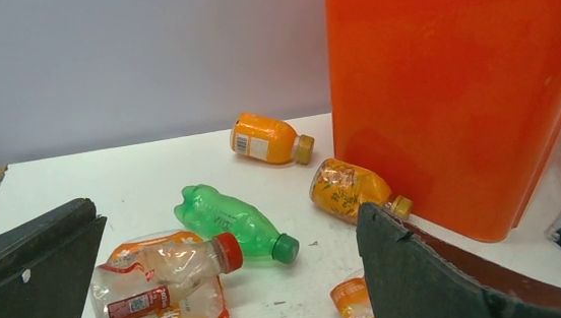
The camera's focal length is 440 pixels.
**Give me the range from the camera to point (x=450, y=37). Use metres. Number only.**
0.409

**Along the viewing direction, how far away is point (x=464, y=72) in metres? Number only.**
0.421

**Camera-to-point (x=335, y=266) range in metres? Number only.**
0.508

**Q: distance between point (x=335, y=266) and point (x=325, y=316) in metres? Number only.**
0.066

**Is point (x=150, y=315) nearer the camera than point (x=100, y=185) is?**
yes

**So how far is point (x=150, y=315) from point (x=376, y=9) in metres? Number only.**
0.364

